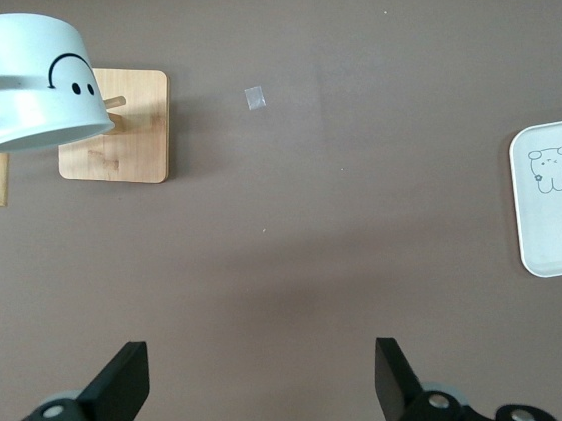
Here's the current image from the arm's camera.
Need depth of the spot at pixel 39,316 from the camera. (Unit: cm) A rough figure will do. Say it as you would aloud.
Sixty-one centimetres
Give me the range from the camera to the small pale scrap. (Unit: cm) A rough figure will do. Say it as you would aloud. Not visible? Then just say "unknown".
Fifty-five centimetres
